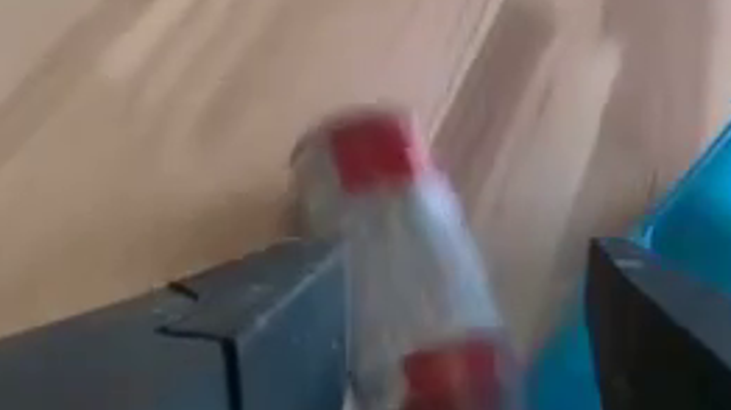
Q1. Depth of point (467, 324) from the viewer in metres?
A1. Roughly 0.187 meters.

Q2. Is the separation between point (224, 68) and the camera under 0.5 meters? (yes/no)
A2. Yes.

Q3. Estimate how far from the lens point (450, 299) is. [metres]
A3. Roughly 0.188 meters.

